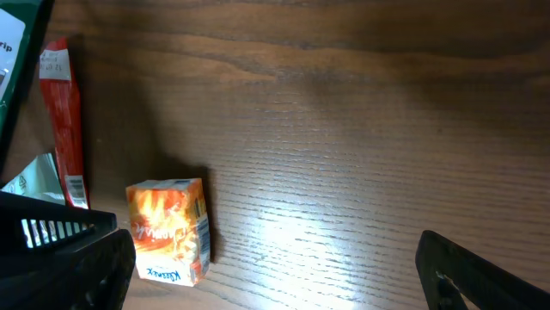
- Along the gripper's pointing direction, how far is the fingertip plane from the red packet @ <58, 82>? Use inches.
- 6.3 inches
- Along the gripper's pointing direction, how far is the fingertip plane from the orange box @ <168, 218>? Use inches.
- 3.4 inches
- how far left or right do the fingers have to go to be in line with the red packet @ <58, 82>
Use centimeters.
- left: 17.9 centimeters
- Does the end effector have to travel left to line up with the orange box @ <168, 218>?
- yes
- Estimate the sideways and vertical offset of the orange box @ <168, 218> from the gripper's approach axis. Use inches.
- left: 2.9 inches; down: 2.0 inches
